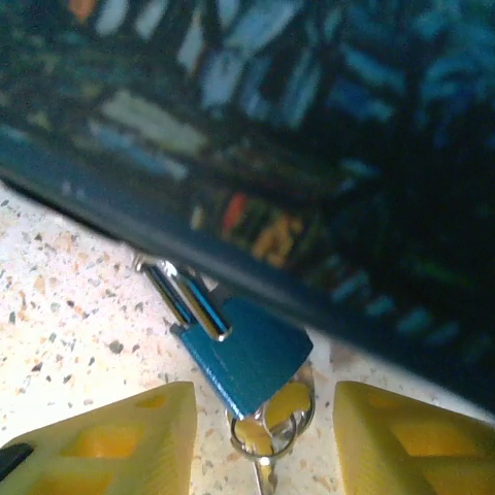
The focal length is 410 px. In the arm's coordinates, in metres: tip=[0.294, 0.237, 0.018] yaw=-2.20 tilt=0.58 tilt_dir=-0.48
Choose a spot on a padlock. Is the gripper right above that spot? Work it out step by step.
Padlock: at (248, 356)
Going straight down, the gripper lands at: (264, 401)
Error right in the image ≈ -0.002 m
Error up in the image ≈ 0.012 m
Image right, in the arm's axes = (cos(yaw), sin(yaw)) = (cos(-2.20), sin(-2.20)) = (-0.589, -0.808)
Image up, in the arm's axes = (-sin(yaw), cos(yaw)) = (0.808, -0.589)
Move = error right × image right + error up × image up = -0.002 × (-0.589, -0.808) + 0.012 × (0.808, -0.589) = (0.011, -0.005) m
Goal = tip + move = (0.294, 0.237) + (0.011, -0.005) = (0.305, 0.232) m
Length of the move = √(0.011² + (-0.005)²) = 0.012 m
Lined up (within 0.02 m)? 0.012 < 0.02, so yes
